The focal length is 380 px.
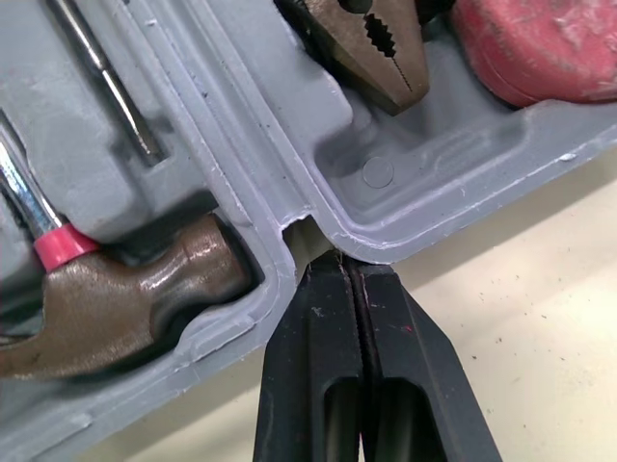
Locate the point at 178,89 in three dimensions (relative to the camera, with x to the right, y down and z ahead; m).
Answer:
(-0.030, -0.033, 0.086)

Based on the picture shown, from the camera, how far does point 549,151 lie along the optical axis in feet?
0.269

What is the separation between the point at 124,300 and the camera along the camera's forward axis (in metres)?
0.088

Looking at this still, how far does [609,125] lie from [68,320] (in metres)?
0.129

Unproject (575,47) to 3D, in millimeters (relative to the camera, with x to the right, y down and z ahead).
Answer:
(57, -40, 79)

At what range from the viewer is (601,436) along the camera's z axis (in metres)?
0.097

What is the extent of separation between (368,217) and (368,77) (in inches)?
1.27

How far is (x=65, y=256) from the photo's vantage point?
89 millimetres

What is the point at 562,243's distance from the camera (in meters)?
0.097

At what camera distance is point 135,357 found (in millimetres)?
91

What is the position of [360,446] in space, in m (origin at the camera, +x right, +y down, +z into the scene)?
(0.009, 0.036, 0.063)

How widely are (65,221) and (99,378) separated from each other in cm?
3.9

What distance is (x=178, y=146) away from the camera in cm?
8.7

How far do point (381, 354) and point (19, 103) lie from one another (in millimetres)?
98

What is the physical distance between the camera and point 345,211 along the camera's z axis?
95mm

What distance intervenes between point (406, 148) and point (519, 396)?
7.2cm

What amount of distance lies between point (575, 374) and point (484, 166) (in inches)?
2.43

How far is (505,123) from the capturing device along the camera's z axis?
3.48 inches
